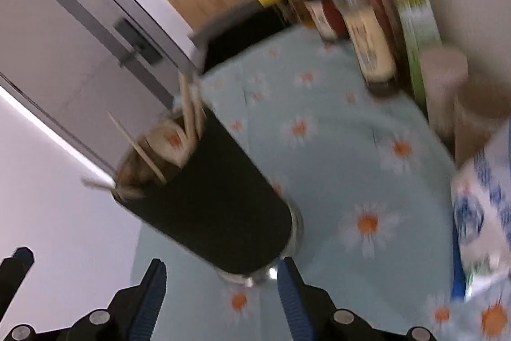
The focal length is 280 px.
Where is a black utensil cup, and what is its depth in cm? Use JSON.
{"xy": [218, 206], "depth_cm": 21.3}
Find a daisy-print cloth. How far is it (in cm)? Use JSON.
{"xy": [365, 172], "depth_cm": 27.6}
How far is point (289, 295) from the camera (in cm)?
9.8
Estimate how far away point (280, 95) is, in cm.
45.3
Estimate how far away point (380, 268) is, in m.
0.21
